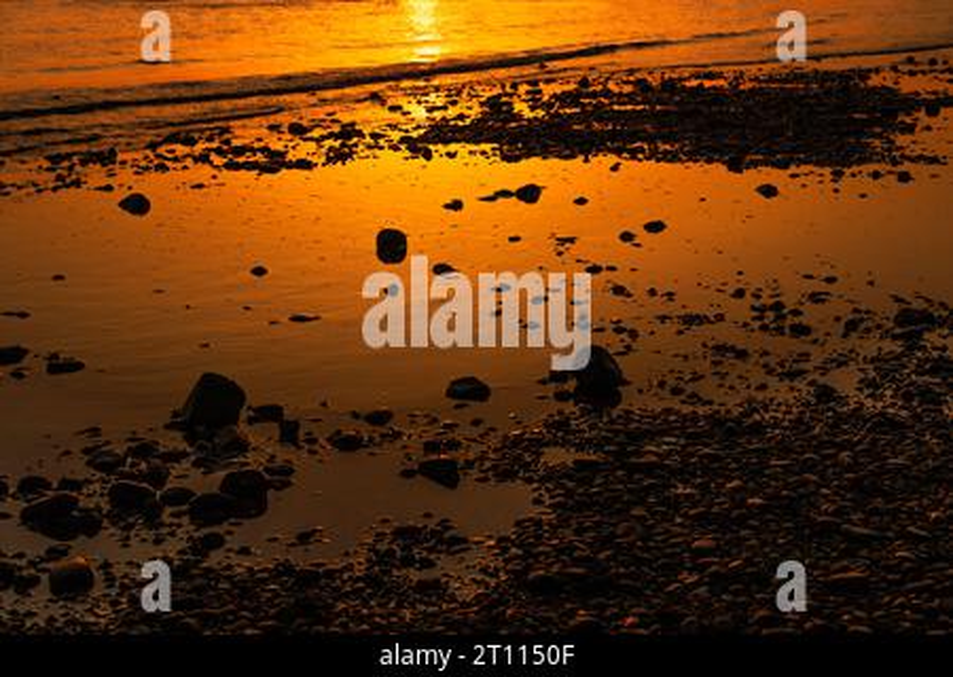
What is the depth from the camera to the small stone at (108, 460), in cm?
993.0
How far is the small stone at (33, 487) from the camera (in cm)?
952.7
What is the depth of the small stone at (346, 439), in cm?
1046.1
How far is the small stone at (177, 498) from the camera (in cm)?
929.7
